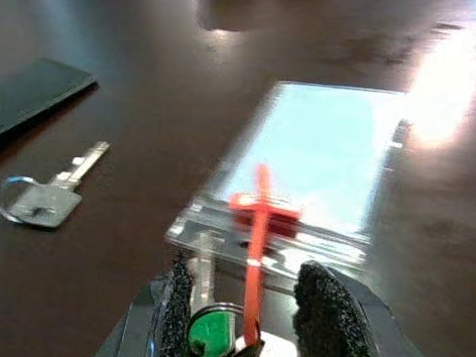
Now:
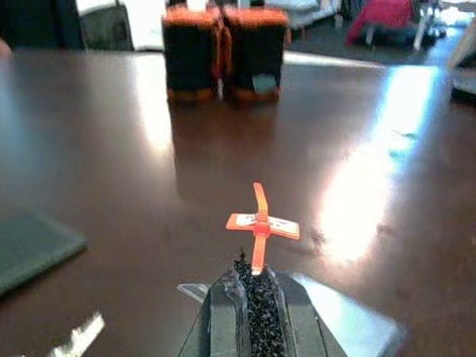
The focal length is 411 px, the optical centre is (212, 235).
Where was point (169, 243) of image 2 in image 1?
[179, 71]
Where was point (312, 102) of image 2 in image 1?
out of view
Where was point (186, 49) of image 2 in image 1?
out of view
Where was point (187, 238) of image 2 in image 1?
[197, 63]
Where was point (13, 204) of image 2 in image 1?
[26, 57]
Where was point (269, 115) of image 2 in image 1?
out of view
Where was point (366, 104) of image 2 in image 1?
out of view
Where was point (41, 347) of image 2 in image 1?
[48, 172]
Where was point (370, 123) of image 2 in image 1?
out of view
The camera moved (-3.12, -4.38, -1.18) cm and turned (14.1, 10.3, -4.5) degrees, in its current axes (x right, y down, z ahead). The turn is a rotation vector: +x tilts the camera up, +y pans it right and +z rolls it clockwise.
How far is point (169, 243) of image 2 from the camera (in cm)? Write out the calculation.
In image 1: (179, 71)
Lens distortion: small
Corrected for the turn = (179, 71) rotated by (-14.1, -10.3, 4.5) degrees = (116, 172)
Shift in y = 172 - 243 = -71 px
Pixels from centre = 172 - 235 = -63 px
Depth = (focal length · move down - pixels from centre · move ahead) / shift = (411 · (-4.38) - (-63) · (-1.18)) / (-71) = (-1800.18 - 74.34) / (-71) = -1874.52 / (-71) = 26.4 cm
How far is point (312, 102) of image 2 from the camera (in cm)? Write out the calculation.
In image 1: out of view, so can't triangulate
Depth by eye ≈ 48.1 cm
